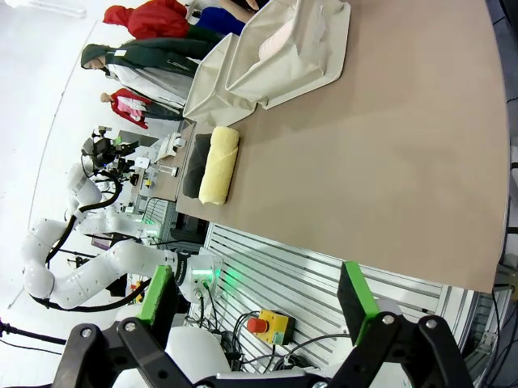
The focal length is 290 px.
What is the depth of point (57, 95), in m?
3.763
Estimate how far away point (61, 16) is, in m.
3.662
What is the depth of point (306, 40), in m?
0.468
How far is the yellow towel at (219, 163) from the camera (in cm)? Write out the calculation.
Real span ≈ 21.0 cm
Edge pixels: (211, 202), (228, 128)
Apparent span = √((228 - 211)² + (202 - 128)²) = 76 px
Distance = focal length × real span / apparent span = 290 × 21.0 / 76 = 80.1 cm
